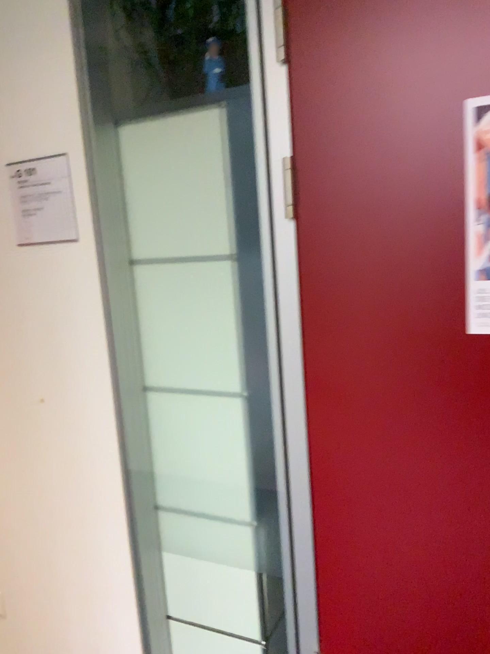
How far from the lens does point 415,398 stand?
109 cm

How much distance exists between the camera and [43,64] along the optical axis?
135cm

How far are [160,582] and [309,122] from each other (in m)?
1.33

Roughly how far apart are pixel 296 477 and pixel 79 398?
638mm

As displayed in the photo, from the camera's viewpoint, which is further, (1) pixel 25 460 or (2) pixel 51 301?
(1) pixel 25 460

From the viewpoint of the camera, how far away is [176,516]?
156cm

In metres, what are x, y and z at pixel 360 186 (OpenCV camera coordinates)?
(0.23, -0.26, 1.07)

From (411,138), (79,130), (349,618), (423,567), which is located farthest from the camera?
(79,130)

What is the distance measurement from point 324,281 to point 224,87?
0.58m

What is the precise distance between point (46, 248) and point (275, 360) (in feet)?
2.30

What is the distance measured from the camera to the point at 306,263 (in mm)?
1142

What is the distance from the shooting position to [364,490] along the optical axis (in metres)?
1.17

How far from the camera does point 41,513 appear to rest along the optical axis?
1.64 meters

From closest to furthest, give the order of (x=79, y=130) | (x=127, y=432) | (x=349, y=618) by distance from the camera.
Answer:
(x=349, y=618)
(x=79, y=130)
(x=127, y=432)

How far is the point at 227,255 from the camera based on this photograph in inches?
52.8

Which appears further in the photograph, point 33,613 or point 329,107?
point 33,613

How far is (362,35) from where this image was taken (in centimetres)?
102

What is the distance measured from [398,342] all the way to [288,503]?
457 mm

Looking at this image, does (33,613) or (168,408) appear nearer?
(168,408)

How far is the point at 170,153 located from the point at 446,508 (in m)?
1.02

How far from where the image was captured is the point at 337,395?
45.8 inches

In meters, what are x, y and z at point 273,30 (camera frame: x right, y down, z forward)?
(0.06, -0.57, 1.07)

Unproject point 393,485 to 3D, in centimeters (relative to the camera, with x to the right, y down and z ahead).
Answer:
(31, 35, 114)
